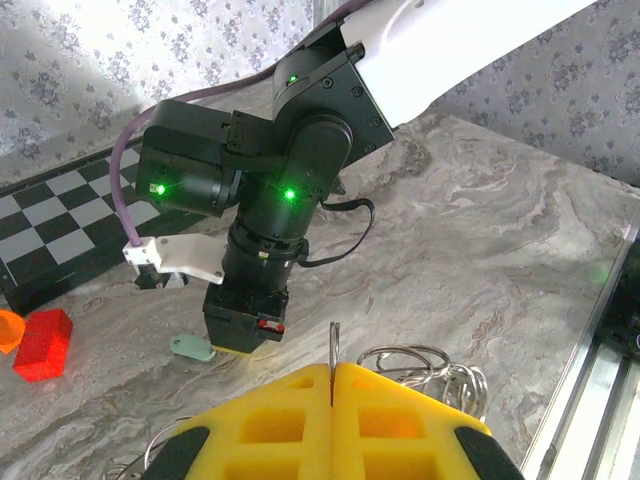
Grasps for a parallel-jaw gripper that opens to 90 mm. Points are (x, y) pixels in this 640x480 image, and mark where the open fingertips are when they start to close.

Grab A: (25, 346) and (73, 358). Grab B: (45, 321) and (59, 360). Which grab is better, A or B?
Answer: A

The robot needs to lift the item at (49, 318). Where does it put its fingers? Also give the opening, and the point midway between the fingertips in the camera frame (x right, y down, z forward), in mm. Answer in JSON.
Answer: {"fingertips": [[47, 386], [72, 312]], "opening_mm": 81, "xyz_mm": [-260, 105, 383]}

